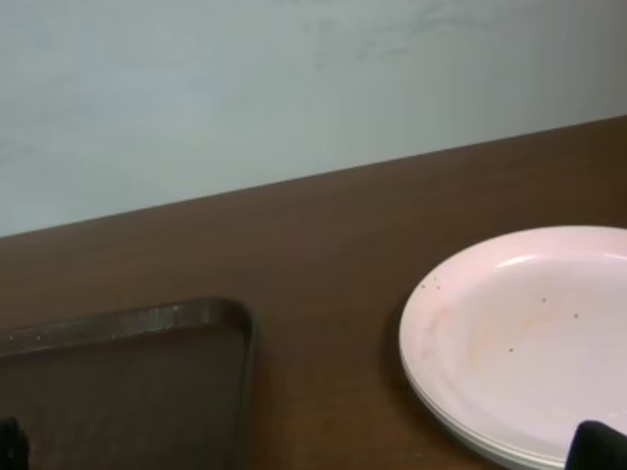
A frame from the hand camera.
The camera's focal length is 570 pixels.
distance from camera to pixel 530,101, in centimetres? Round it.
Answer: ~58 cm
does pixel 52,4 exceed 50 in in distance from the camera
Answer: no
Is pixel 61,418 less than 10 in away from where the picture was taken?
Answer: no
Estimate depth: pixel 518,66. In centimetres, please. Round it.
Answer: ~57 cm
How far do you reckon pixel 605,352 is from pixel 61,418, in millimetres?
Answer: ~334 mm
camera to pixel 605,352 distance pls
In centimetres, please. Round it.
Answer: ~31 cm
